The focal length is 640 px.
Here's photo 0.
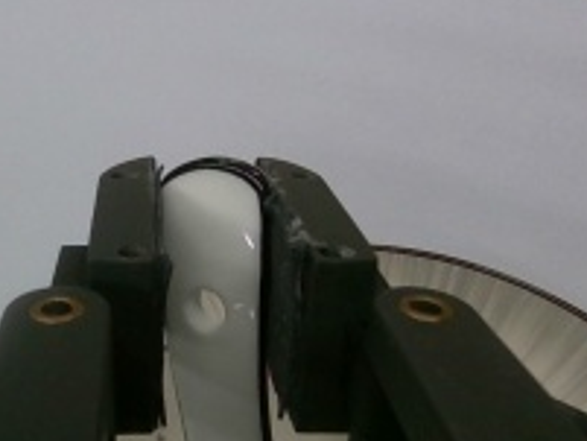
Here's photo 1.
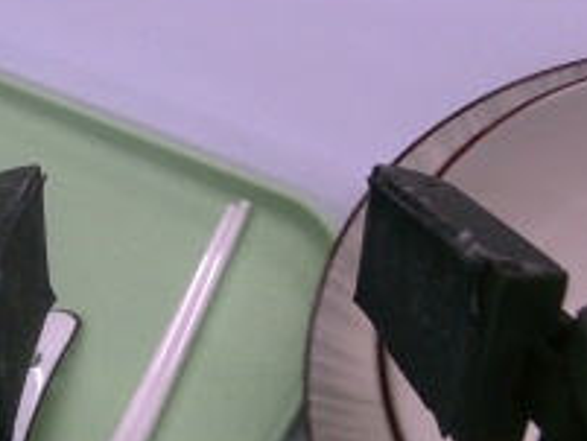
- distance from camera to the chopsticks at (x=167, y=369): 19 cm
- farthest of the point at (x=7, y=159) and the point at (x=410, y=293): the point at (x=7, y=159)
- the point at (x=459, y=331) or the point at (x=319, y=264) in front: the point at (x=459, y=331)
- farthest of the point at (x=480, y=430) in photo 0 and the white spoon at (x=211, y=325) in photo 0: the white spoon at (x=211, y=325) in photo 0
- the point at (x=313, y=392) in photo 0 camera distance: 9 cm
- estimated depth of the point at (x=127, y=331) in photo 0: 8 cm
